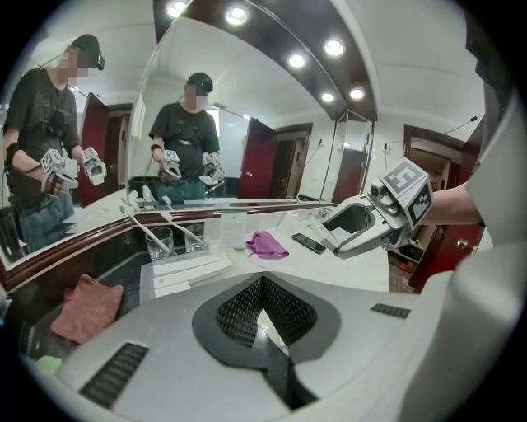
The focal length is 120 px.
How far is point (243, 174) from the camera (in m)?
1.822
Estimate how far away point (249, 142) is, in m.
1.708
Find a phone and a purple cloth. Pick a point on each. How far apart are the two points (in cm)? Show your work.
Phone: pixel (310, 243), depth ≈ 56.3 cm
Purple cloth: pixel (268, 245), depth ≈ 45.9 cm
Difference in the image plane ≈ 21.4 cm
Depth difference = 56.3 - 45.9 = 10.4 cm
Distance = √(difference in the image plane² + depth difference²) = √(21.4² + 10.4²) = 23.8 cm
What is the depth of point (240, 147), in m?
2.315
